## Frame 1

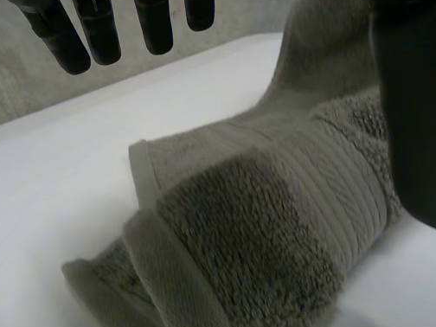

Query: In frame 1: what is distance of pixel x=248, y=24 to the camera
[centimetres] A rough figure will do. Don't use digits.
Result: ninety-six centimetres
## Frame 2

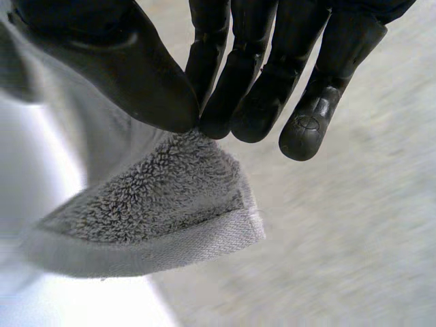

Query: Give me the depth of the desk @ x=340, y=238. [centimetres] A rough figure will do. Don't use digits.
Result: fifty-five centimetres
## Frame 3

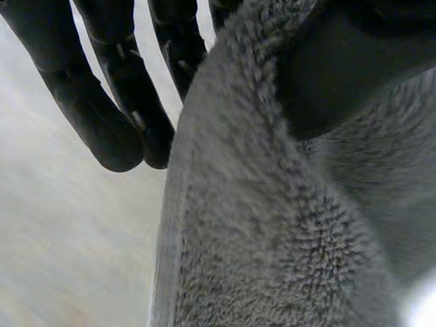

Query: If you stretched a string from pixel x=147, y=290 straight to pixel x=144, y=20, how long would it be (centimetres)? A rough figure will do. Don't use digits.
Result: fifty-three centimetres
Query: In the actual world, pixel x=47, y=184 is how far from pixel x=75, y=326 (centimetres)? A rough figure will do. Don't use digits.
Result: twenty-three centimetres
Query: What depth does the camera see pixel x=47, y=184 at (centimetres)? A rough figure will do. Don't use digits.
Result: fifty-eight centimetres
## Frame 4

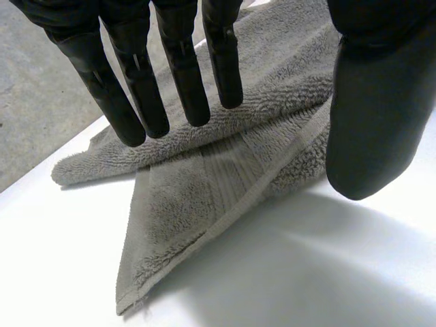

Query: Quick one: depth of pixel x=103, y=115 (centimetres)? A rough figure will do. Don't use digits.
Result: sixty-two centimetres
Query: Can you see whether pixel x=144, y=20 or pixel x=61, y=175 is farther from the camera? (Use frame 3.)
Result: pixel x=144, y=20
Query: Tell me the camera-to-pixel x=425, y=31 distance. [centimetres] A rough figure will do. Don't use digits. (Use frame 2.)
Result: fifty-seven centimetres
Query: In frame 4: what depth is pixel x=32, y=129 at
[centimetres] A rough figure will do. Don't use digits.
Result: fifty-five centimetres
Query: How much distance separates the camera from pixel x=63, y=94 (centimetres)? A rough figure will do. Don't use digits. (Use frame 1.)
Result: sixty-eight centimetres
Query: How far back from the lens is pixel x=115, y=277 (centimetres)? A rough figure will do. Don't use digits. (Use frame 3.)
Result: fifty-five centimetres
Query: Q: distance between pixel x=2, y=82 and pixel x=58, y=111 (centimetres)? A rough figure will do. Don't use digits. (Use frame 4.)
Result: ten centimetres
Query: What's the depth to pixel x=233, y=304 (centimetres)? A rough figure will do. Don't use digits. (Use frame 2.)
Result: fifty-seven centimetres
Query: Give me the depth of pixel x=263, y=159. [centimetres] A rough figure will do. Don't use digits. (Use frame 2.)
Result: fifty-nine centimetres
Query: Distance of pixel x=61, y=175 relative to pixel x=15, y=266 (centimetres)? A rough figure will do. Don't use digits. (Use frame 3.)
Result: sixteen centimetres
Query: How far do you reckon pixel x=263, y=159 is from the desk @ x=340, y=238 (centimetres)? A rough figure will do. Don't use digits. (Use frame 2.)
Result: twenty-three centimetres
